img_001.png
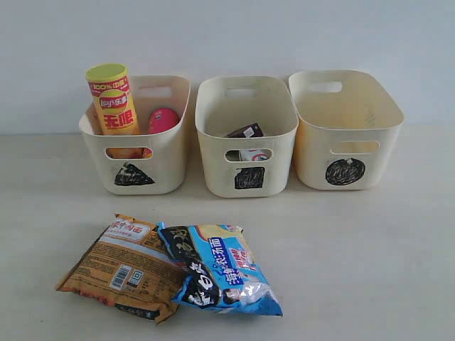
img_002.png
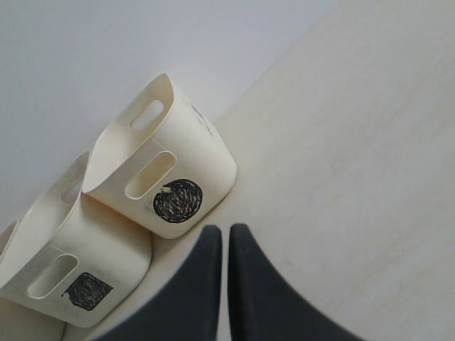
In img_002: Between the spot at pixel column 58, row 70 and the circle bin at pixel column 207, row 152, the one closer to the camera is the circle bin at pixel column 207, row 152.
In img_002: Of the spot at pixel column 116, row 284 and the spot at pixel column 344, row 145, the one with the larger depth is the spot at pixel column 116, row 284.
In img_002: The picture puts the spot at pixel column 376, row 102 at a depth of 40.9 centimeters.
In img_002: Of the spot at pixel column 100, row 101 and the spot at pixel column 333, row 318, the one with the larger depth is the spot at pixel column 100, row 101.
